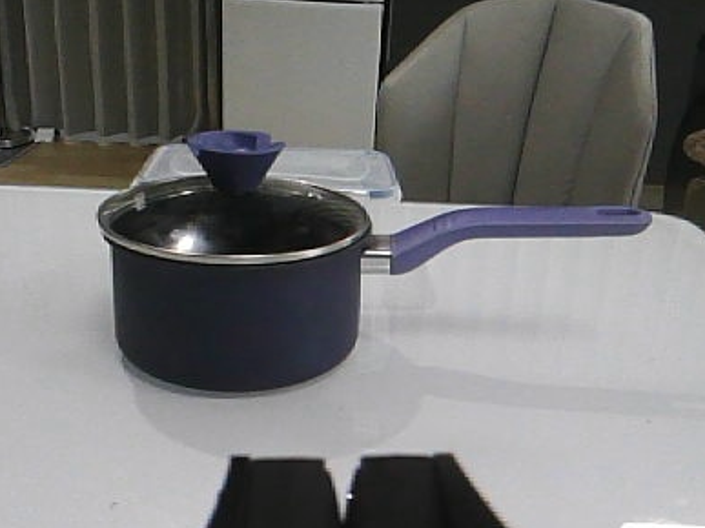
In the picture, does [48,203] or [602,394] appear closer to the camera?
[602,394]

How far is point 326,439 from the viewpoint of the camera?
520mm

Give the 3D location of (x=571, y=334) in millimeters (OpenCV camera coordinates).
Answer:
(166, 53, 687)

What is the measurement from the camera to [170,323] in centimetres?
54.7

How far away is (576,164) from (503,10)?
336 millimetres

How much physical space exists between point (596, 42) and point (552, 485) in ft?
4.571

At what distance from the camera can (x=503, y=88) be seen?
1801mm

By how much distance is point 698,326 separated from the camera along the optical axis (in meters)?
0.716

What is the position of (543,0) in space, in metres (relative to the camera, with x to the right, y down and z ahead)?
(0.377, -0.520, 1.804)

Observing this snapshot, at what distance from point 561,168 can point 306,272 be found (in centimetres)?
130.8

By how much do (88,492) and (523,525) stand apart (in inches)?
8.79

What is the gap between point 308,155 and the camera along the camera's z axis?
2.683 feet

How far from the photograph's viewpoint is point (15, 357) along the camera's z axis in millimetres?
595

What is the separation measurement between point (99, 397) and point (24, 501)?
0.111 meters

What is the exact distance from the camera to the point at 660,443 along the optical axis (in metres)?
0.543

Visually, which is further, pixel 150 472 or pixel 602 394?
pixel 602 394

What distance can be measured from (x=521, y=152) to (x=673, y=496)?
4.595ft

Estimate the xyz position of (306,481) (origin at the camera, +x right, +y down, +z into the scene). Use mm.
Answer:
(-5, 26, 106)

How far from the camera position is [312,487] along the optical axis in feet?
0.345

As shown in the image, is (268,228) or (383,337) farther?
(383,337)

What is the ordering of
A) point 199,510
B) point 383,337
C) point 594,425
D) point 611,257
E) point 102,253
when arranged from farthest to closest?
point 611,257, point 102,253, point 383,337, point 594,425, point 199,510

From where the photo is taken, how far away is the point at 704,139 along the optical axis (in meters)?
2.089

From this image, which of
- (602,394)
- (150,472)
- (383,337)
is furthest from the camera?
(383,337)
